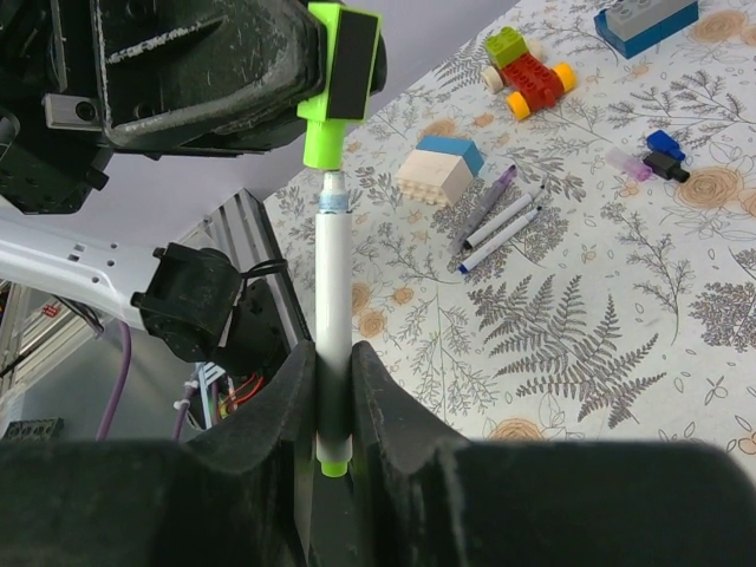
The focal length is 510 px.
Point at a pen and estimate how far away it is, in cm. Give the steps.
Pixel: (489, 200)
Opposite edges: (450, 252), (515, 166)
Span in pixels = √((515 − 450)² + (252 − 166)²) = 108 px
True span ≈ 10.4 cm
Distance from the camera = focal length × true span ÷ span in pixels = 510 × 10.4 ÷ 108 = 49.1 cm
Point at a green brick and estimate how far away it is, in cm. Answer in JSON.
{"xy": [503, 46], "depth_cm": 51.7}
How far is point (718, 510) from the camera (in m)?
0.03
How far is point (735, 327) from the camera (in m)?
0.31
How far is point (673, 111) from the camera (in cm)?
42.1
